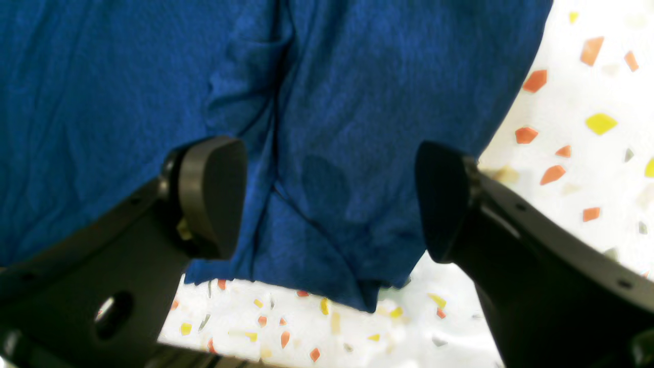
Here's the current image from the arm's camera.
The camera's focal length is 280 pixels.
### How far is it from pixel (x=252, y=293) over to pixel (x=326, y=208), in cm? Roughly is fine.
11cm.

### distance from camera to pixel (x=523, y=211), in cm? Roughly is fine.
7cm.

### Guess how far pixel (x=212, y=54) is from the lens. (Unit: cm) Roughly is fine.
18cm.

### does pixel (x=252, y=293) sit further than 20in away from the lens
No.

